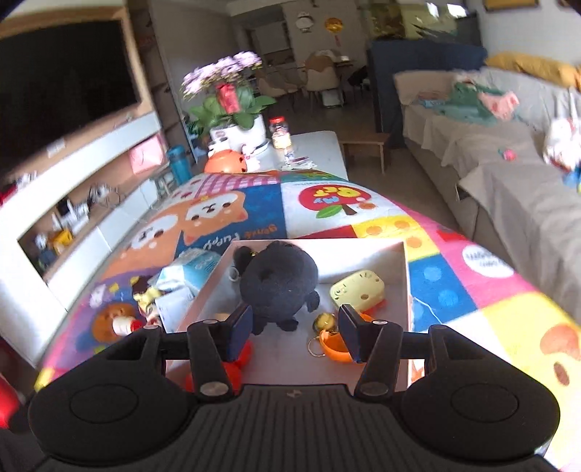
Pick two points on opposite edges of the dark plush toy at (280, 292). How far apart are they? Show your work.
Real size ≈ 9.3 cm
Opposite edges: (272, 242), (287, 331)
Size in pixels = √((287 - 272)² + (331 - 242)²) = 90 px
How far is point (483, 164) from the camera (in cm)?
69.8
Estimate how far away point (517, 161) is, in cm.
63.8
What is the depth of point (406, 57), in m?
1.47
